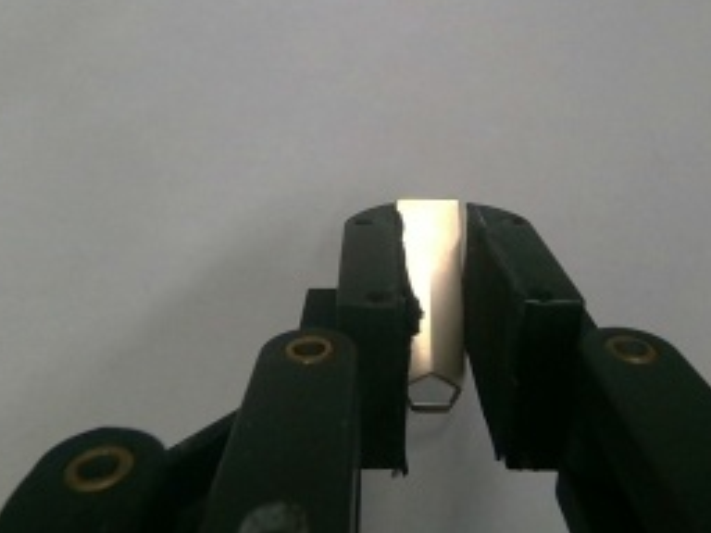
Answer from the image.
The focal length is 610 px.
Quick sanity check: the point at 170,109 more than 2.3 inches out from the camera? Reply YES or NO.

YES

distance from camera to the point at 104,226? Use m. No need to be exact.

It's roughly 0.12 meters from the lens.

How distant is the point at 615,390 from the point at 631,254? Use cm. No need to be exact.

Estimated: 8 centimeters.

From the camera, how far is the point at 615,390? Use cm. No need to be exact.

7 centimeters from the camera.

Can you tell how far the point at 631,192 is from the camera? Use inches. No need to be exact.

Roughly 6 inches from the viewpoint.

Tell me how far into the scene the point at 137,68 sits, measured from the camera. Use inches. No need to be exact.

Somewhere near 5 inches.

